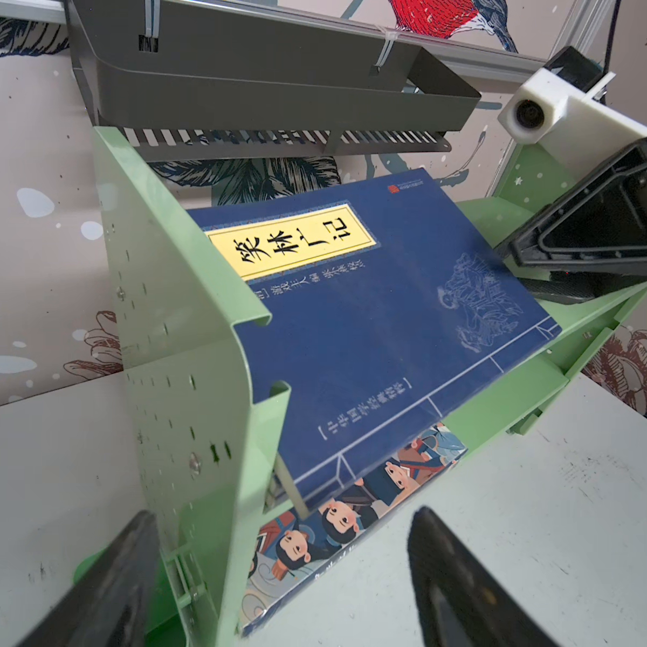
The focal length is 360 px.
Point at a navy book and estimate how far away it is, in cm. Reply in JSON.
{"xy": [407, 317], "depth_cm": 18.0}
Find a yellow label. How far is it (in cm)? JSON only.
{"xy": [263, 248], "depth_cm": 18.7}
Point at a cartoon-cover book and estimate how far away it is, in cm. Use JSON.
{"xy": [300, 546], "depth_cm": 25.2}
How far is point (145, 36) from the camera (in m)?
0.32
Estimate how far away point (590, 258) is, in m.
0.19
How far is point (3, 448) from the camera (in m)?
0.43
